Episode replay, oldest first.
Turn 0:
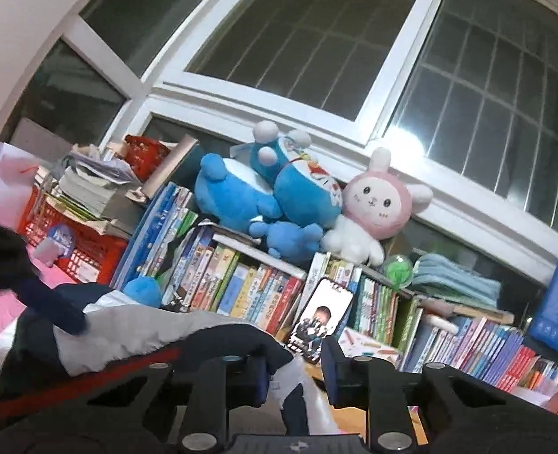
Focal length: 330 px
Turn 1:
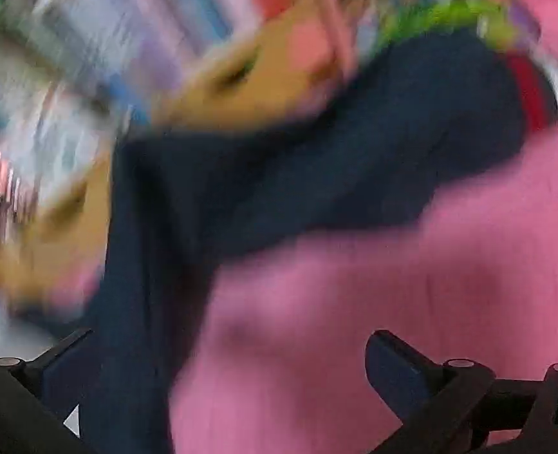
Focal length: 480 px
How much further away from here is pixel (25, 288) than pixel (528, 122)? around 26.9 cm
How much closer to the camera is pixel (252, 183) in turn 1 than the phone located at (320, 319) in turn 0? 31.5 cm
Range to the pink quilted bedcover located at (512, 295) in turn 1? around 21.1 cm
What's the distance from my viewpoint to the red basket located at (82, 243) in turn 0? around 63.9 cm
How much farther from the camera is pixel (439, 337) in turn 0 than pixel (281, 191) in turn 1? 25.2 cm
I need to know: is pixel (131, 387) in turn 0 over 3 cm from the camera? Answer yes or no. yes
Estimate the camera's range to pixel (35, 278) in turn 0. around 15.8 cm
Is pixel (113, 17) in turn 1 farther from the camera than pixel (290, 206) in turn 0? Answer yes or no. no
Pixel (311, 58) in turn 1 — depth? around 40.2 cm
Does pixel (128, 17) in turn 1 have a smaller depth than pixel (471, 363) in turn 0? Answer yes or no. yes
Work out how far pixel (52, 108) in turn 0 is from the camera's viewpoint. around 69.0 cm
